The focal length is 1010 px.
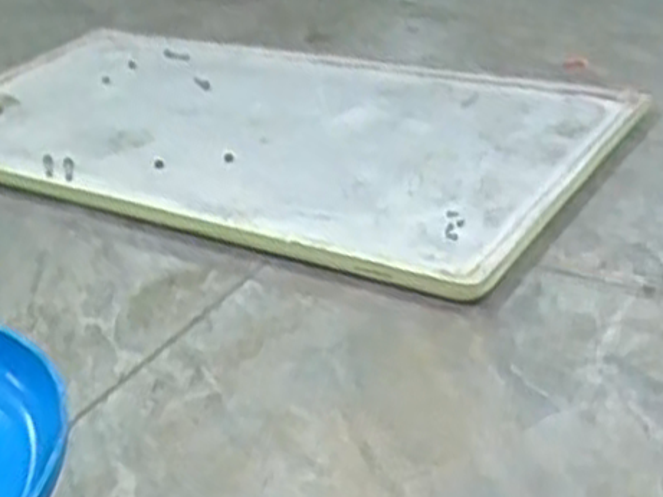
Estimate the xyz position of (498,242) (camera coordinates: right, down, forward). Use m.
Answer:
(0.203, -0.008, 1.230)

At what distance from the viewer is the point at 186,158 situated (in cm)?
155.6

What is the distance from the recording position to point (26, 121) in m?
1.806

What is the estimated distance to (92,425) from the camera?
1.052 m

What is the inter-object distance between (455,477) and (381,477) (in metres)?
0.070

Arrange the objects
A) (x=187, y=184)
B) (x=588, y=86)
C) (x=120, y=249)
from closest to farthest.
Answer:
(x=120, y=249) < (x=187, y=184) < (x=588, y=86)

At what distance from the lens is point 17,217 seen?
1521 millimetres

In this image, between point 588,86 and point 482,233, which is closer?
point 482,233

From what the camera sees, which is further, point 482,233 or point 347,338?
point 482,233

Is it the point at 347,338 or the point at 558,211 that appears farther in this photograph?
the point at 558,211

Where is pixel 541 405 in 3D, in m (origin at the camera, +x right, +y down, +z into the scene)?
(0.203, 0.152, 0.977)

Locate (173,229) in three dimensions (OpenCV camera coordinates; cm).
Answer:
(-22.3, -2.7, 142.4)

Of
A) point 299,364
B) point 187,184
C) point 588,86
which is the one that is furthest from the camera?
point 588,86

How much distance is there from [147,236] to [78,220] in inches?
5.29

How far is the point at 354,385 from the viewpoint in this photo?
1.058 meters

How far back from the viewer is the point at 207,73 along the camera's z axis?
6.289ft

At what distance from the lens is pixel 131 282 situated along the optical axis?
4.266ft

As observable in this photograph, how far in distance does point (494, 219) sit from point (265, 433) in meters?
0.455

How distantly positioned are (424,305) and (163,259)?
1.236 ft

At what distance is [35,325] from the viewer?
4.101 ft

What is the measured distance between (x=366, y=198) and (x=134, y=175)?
0.403m

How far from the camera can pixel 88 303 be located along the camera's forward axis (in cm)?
127.4

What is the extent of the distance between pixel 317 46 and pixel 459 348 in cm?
127.2
